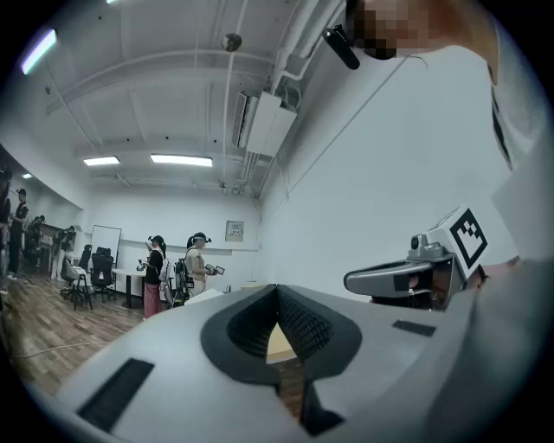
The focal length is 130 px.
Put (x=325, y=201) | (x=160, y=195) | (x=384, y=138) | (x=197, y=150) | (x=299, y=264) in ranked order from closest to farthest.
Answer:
(x=384, y=138)
(x=325, y=201)
(x=299, y=264)
(x=197, y=150)
(x=160, y=195)

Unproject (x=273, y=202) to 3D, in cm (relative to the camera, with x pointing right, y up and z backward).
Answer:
(-7.3, 41.7, -277.7)

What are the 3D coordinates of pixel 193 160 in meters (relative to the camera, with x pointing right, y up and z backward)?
(-1.518, 1.119, -2.041)

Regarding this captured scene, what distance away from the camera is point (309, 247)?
141.2 cm

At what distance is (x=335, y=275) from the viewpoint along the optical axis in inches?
39.57

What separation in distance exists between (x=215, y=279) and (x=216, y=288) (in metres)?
0.220

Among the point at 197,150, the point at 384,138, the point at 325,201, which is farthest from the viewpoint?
the point at 197,150

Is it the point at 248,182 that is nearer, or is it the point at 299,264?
the point at 299,264

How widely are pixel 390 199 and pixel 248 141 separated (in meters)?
2.018

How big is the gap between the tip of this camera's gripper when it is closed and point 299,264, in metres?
1.563

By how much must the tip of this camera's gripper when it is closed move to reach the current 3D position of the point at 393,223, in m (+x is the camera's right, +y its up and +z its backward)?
(0.676, 0.041, -0.508)

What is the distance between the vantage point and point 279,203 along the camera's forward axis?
242.4 centimetres

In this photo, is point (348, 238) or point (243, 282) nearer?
point (348, 238)

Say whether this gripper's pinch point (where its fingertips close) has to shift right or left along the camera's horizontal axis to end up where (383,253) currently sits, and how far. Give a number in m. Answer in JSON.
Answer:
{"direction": "right", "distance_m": 0.644}

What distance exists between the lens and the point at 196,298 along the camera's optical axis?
0.765 metres

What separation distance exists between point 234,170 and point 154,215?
2.486 metres

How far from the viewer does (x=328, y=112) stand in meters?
1.204

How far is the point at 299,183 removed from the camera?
1743mm

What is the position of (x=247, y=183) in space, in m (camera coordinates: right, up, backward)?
(-0.783, 1.007, -3.379)

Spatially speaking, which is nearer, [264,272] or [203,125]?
[203,125]

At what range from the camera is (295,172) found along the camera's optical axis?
6.290 feet

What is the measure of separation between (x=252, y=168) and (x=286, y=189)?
1255 millimetres

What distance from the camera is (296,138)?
6.524 ft

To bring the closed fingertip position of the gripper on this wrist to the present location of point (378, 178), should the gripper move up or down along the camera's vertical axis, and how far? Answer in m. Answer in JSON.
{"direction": "up", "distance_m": 0.339}

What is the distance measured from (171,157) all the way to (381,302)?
2959 mm

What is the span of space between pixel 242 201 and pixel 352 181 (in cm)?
326.2

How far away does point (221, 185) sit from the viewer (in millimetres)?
2911
